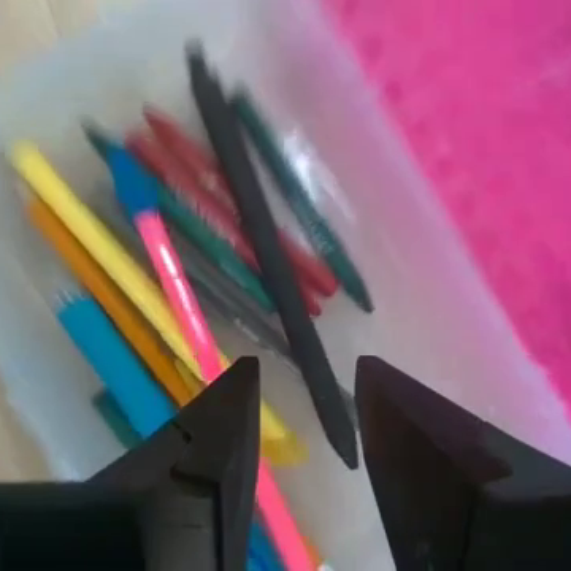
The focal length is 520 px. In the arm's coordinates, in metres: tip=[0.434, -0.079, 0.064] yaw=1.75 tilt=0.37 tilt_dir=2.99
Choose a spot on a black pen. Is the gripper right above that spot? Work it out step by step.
Black pen: pixel (214, 110)
Going straight down, the gripper lands at: (265, 341)
Offset right in the image ≈ -0.018 m
Offset up in the image ≈ 0.075 m
Image right, in the arm's axes = (cos(yaw), sin(yaw)) = (cos(1.75), sin(1.75)) = (-0.178, 0.984)
Image up, in the arm's axes = (-sin(yaw), cos(yaw)) = (-0.984, -0.178)
Move = offset right × image right + offset up × image up = -0.018 × (-0.178, 0.984) + 0.075 × (-0.984, -0.178) = (-0.071, -0.031) m
New position = tip + move = (0.434, -0.079) + (-0.071, -0.031) = (0.363, -0.110) m
Length of the move = √((-0.071)² + (-0.031)²) = 0.077 m
Lined up (within 0.02 m)? 0.077 ≥ 0.02, so no
